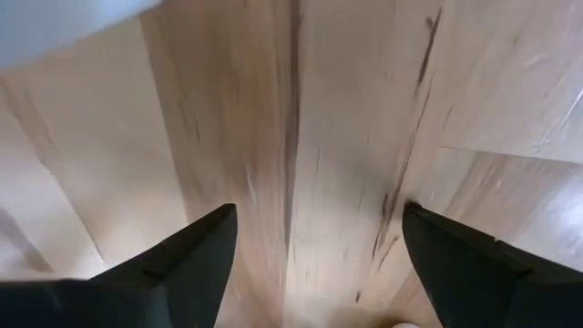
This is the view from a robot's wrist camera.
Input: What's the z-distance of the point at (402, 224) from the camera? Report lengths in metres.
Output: about 0.108 metres
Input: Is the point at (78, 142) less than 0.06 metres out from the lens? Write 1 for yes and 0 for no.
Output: 0
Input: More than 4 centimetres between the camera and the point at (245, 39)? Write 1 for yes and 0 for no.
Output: 1
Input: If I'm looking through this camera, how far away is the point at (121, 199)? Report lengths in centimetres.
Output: about 11.6 centimetres
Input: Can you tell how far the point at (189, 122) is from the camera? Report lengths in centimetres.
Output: about 9.0 centimetres
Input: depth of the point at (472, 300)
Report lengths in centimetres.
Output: about 7.2 centimetres
